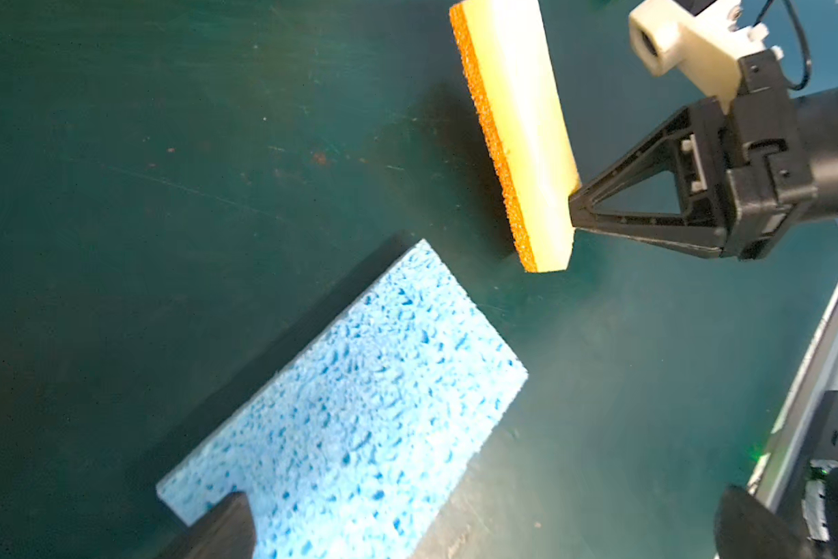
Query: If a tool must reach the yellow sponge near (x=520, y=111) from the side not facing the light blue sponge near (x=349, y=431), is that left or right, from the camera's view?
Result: right
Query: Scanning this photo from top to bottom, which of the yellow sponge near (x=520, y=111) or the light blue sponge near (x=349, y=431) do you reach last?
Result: the light blue sponge
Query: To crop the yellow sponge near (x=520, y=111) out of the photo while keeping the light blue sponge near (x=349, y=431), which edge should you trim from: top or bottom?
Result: top
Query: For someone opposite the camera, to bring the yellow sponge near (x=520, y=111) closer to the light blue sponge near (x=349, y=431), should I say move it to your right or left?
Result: right
